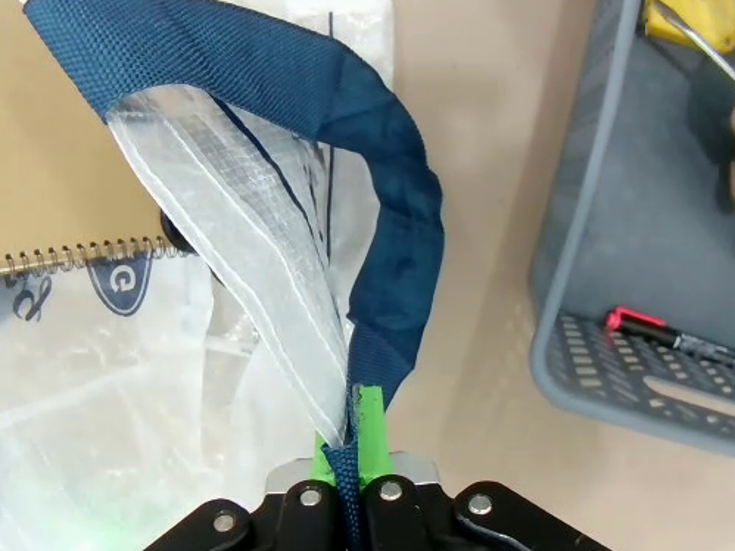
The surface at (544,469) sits 34.3 centimetres from the camera.
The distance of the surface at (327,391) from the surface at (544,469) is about 27.7 centimetres.
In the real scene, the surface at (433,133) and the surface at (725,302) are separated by 22.6 centimetres, point to point.
